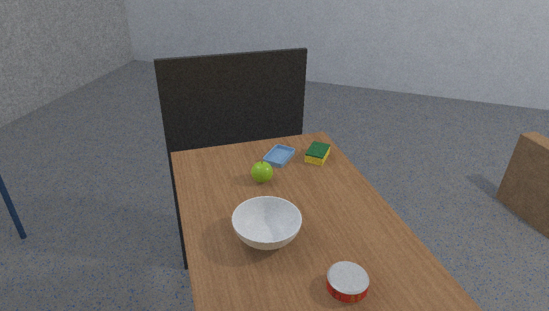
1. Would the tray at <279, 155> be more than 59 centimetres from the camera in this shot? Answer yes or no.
yes
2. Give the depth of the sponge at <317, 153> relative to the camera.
119.0 centimetres
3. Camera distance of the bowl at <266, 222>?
95.6 centimetres
